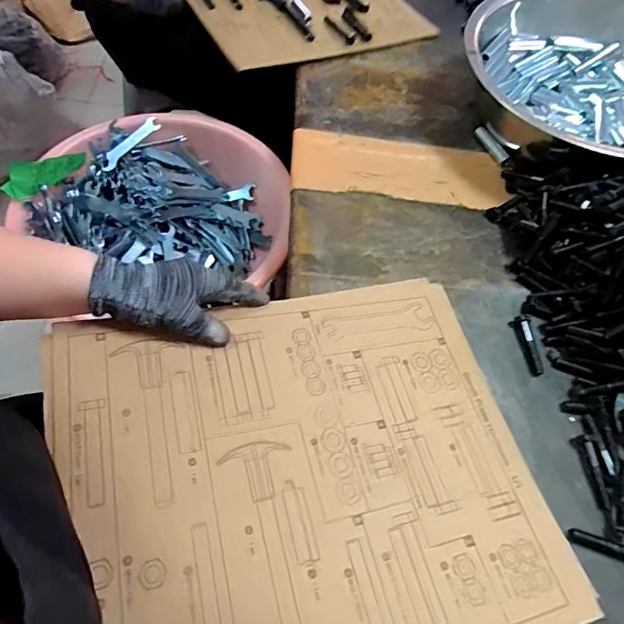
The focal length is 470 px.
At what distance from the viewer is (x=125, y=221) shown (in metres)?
0.622

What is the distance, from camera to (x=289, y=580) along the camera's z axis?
0.338 m

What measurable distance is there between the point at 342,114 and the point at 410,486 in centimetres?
48.5

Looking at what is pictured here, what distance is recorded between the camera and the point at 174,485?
13.58 inches

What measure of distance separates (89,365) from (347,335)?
23.0cm

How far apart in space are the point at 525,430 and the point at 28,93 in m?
1.471

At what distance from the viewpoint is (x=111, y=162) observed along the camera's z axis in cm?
67.4

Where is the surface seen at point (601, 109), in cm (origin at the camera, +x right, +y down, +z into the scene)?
(37.0, -26.2, 61.7)

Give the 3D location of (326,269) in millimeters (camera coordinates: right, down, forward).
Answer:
(15, -47, 508)

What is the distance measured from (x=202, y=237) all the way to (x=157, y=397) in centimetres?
38.8

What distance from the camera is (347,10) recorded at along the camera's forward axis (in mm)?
787

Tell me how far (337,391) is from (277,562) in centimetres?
14.1

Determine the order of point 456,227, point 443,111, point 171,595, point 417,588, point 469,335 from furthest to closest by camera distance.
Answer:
point 443,111 > point 456,227 > point 469,335 > point 417,588 > point 171,595

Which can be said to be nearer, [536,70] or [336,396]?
[336,396]

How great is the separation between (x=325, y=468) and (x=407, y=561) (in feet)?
0.286

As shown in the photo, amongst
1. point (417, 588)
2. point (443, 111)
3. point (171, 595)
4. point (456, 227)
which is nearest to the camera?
point (171, 595)

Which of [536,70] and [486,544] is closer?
[486,544]

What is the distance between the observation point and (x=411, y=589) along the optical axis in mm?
359

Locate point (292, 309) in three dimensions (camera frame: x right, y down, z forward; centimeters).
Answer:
(-2.0, -0.3, 44.8)

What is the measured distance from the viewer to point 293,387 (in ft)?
1.353

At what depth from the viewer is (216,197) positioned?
0.731 m

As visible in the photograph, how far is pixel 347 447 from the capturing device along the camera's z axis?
39.9 centimetres
